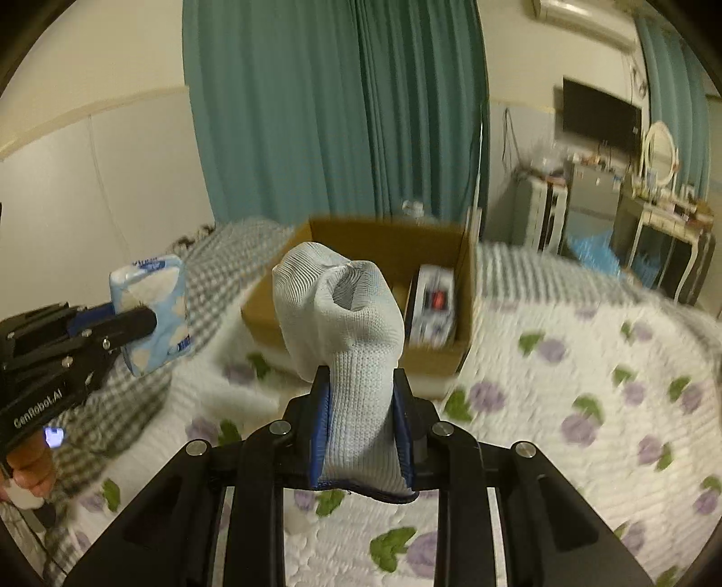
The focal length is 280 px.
Operator: Depth comparison between the small printed pack at (432, 306) and the spot at (334, 519): which is farther?
Robot: small printed pack at (432, 306)
Operator: Okay, how far behind the white sock at (349, 334) does the open cardboard box at (362, 239) sit? [cm] A rough figure will do. Just the number.
Robot: 27
Operator: For this photo, is the floral quilt at (585, 383) or the spot at (413, 417) closer to the camera?
Robot: spot at (413, 417)
Operator: distance camera the spot at (385, 91)
[cm] A rough figure will do. Just the number.
Robot: 167
Operator: Based on this photo, what's the distance between the spot at (334, 519) and the floral quilt at (585, 383)? [cm] A rough figure will do. Just the number.
Robot: 32
Operator: From the camera, how far is the spot at (320, 66)? [cm] A rough figure will do. Just the number.
Robot: 113
Operator: What is the depth value of the spot at (486, 393)? [cm] A rough figure will do. Just the number.
Robot: 28
